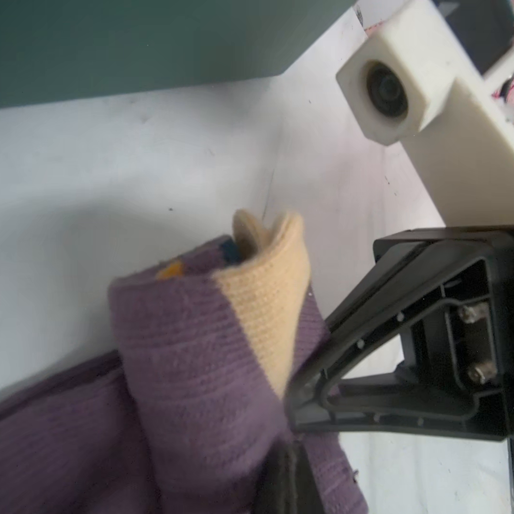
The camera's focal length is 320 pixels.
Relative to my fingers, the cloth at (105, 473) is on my left.
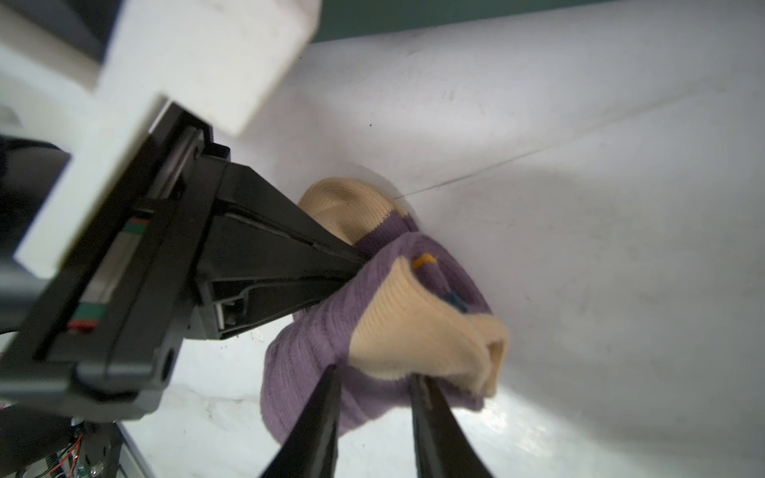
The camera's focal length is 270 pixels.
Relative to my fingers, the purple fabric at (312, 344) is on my left.
